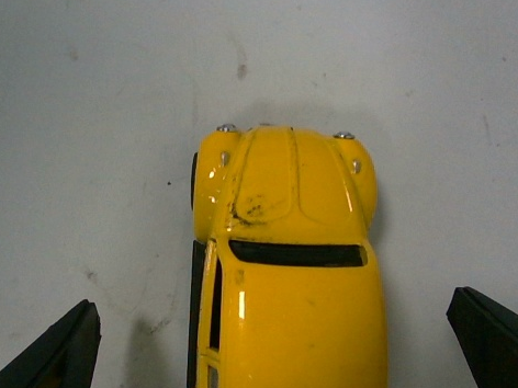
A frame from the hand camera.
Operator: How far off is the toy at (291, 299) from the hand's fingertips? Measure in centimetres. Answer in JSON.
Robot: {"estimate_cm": 1.3}
